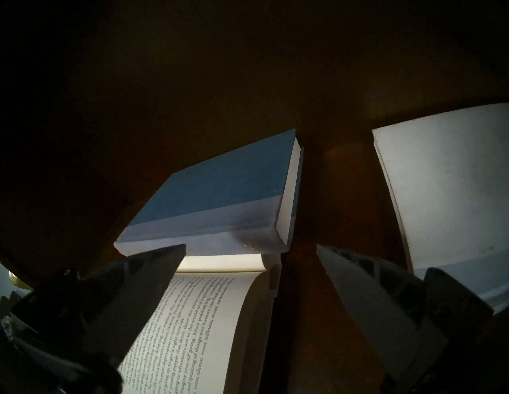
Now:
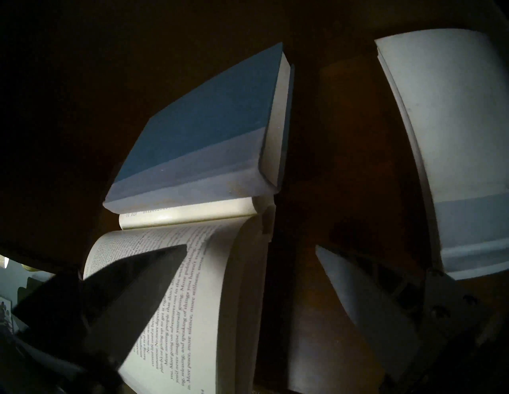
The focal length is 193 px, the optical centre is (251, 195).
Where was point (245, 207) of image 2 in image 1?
[255, 264]
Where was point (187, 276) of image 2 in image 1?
[200, 322]
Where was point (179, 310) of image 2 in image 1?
[189, 352]
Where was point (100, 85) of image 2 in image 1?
[133, 136]
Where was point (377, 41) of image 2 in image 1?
[374, 131]
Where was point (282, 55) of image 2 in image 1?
[295, 139]
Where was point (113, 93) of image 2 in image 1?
[144, 145]
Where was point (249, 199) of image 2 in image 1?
[259, 256]
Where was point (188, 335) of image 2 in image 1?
[197, 376]
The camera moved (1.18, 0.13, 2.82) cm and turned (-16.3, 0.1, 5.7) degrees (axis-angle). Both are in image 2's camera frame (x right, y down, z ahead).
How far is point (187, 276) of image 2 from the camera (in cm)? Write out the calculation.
In image 1: (200, 322)
Lens distortion: too large to triangulate
Depth ≈ 12.0 cm
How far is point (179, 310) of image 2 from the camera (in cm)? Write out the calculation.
In image 1: (189, 352)
Lens distortion: too large to triangulate
Depth ≈ 11.2 cm
